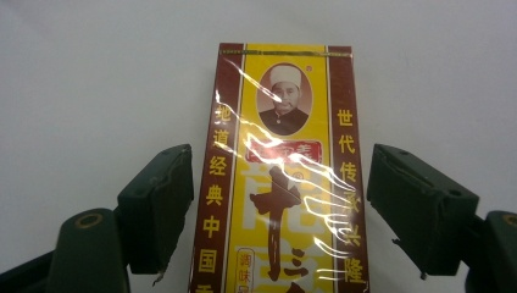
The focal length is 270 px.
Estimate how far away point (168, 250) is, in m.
0.072
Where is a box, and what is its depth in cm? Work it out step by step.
Position in the image: (281, 241)
Edge pixels: (204, 168), (360, 168)
Size in the image = 360 - 204 = 156 px
Actual size: about 5.3 cm
Distance from the camera = focal length * actual size / size in the image = 270 * 5.3 / 156 = 9.2 cm
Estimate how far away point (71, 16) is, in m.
0.160
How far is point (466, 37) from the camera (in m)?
0.146
